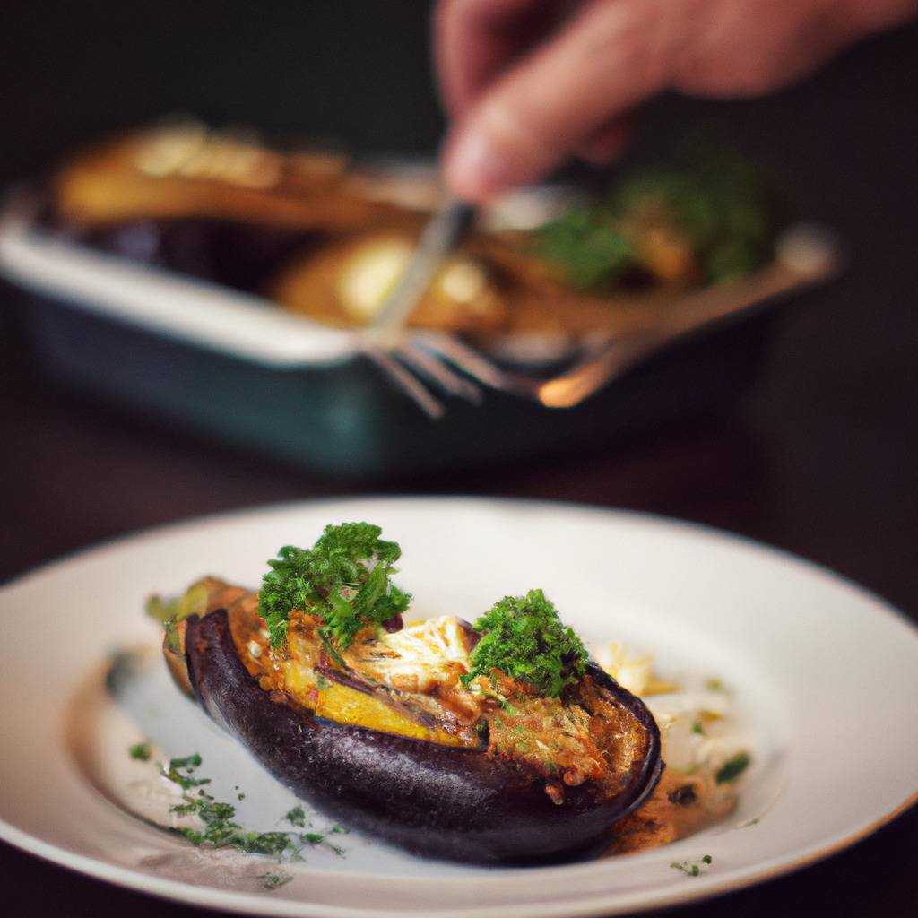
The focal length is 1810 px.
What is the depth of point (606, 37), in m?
0.728
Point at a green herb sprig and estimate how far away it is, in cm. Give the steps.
Pixel: (334, 583)
Opposite edges: (259, 607), (398, 558)
Apparent size = sqrt((398 - 259)**2 + (607 - 558)**2) = 147 px
Real size ~ 4.0 cm
Depth = focal length * real size / apparent size = 1810 * 4.0 / 147 = 49.3 cm
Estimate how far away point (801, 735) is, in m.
0.518
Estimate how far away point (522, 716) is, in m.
0.471
